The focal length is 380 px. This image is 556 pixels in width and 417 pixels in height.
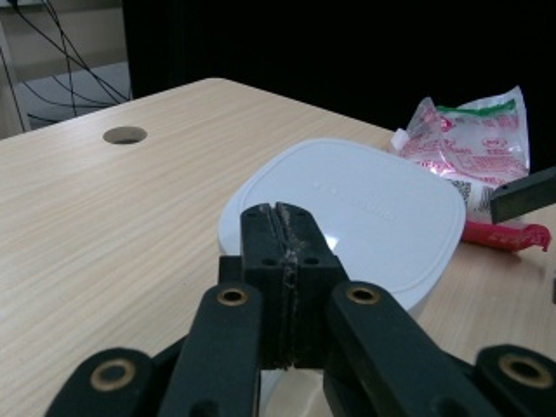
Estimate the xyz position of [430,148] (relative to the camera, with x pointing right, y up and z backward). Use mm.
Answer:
(128, 51, -332)

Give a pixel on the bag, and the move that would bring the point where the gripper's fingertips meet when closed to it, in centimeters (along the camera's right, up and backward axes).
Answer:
(473, 141), offset (18.8, 7.2, -26.7)

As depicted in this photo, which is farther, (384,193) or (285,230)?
(384,193)

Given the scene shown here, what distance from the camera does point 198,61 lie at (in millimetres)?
1271

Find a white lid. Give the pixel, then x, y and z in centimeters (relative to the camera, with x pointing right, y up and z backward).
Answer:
(348, 204), at (2.4, 0.2, -13.5)

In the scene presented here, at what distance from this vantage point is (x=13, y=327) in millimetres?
207

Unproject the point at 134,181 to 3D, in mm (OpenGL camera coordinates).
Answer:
(-136, 26, -347)

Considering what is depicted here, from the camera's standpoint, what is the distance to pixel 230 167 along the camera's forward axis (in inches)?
15.33

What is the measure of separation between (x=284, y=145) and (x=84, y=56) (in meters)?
1.447

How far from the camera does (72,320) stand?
0.713ft

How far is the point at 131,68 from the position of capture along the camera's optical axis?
1.369 metres

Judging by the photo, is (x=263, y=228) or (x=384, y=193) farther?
(x=384, y=193)

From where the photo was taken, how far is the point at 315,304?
0.081 metres

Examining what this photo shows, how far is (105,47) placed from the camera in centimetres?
155.6

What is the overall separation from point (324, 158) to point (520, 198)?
5.30 inches

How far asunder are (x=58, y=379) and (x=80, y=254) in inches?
3.84

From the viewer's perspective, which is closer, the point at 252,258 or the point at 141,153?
the point at 252,258

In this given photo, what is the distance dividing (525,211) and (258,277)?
206 mm

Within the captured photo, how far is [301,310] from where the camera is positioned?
8.1 centimetres
